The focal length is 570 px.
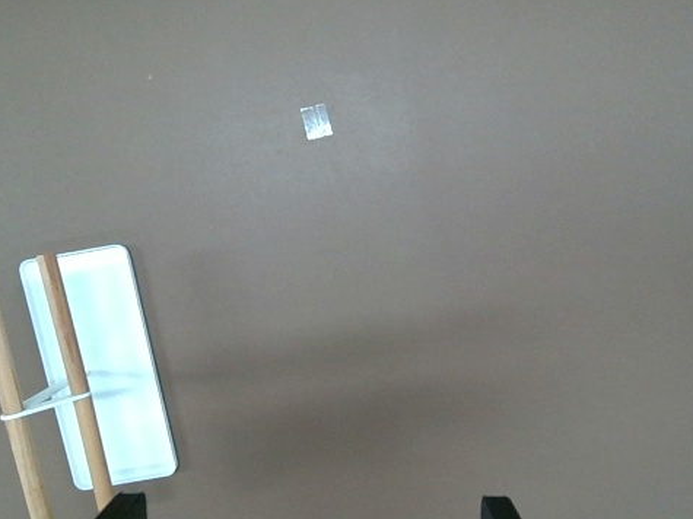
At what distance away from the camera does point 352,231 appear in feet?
1.85

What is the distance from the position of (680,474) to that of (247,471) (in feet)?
1.51

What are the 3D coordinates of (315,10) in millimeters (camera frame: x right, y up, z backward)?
(-29, 236, -551)

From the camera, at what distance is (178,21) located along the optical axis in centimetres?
55.0

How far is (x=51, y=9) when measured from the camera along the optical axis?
0.55 meters

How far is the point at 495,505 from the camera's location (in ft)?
0.45

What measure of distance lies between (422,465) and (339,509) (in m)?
0.10

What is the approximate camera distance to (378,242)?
0.56m

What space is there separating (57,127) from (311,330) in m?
0.32

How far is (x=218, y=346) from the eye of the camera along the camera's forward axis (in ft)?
1.87

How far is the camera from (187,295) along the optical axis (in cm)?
56.5

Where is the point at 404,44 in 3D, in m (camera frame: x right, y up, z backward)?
(0.056, 0.206, -0.554)

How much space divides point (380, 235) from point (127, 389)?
0.978ft

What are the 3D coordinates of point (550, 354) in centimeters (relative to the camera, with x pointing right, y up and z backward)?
(21.0, -9.9, -57.4)

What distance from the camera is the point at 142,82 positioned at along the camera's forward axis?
552mm

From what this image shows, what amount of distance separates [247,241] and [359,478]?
0.894 feet

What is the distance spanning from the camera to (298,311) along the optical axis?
0.57m

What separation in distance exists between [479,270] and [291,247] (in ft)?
0.62
